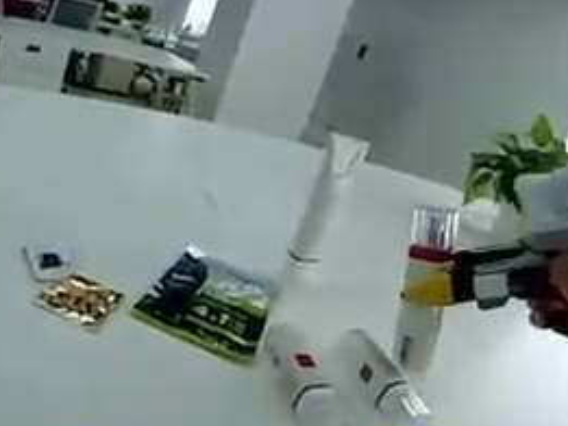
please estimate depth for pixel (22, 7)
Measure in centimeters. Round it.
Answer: Close to 355 cm.
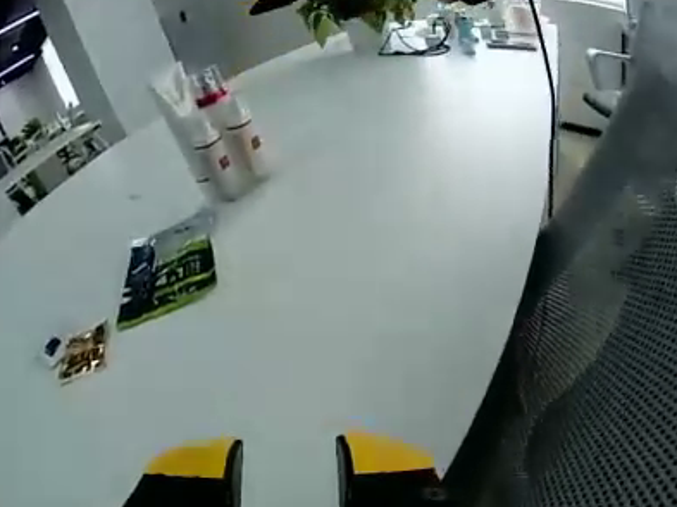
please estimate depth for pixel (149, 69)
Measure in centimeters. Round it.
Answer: Close to 233 cm.
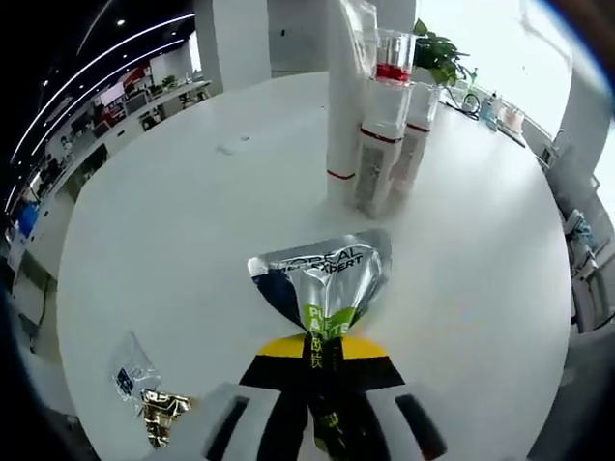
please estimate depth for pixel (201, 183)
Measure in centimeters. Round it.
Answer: Close to 23 cm.
